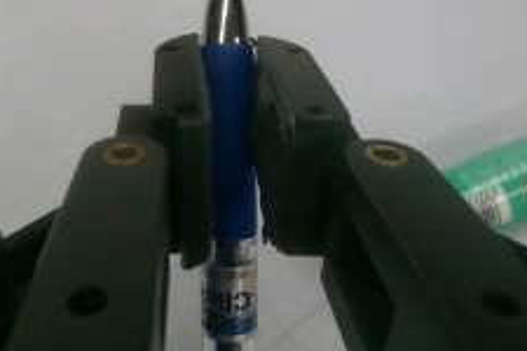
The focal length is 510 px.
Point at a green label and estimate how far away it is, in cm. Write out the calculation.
Position in the image: (511, 181)
Edges: (497, 148), (525, 217)
Apparent span = sqrt((525 - 497)^2 + (217 - 148)^2) = 74 px
Real span: about 2.2 cm
Depth = focal length * real span / apparent span = 510 * 2.2 / 74 = 15.2 cm
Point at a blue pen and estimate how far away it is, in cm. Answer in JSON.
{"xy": [228, 52], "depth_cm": 9.3}
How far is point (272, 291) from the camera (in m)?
0.166
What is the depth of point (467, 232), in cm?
6.1
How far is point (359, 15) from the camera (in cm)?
19.6
